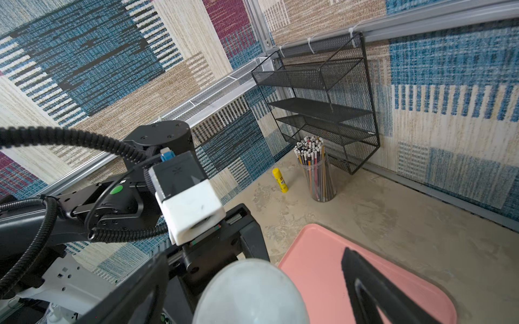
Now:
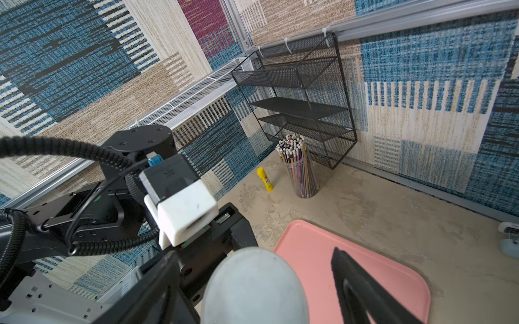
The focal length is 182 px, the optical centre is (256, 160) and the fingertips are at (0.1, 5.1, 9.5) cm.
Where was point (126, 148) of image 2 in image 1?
[146, 142]
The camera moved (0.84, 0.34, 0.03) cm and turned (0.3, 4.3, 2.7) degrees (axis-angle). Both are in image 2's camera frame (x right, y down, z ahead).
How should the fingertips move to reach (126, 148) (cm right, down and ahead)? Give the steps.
Match in image 1: (146, 142)
Lens distortion: small
Without the rotation = (146, 142) rotated by (-0.3, -4.3, -2.7) degrees = (126, 148)
Shift in x = 126 − 126 = 0 px, too small to triangulate
Depth by eye ≈ 17.9 cm
Right of the camera = (x − centre x) × depth / focal length = (126 − 256) × 17.9 / 182 = -12.8 cm
Down from the camera = (y − centre y) × depth / focal length = (148 − 160) × 17.9 / 182 = -1.2 cm
From the fingertips = (right, down, depth) − fingertips = (-12.8, -1.2, 17.9) − (0.1, 5.1, 9.5) = (-12.9, -6.3, 8.4) cm
If I closed now, would that point be between the fingertips? no
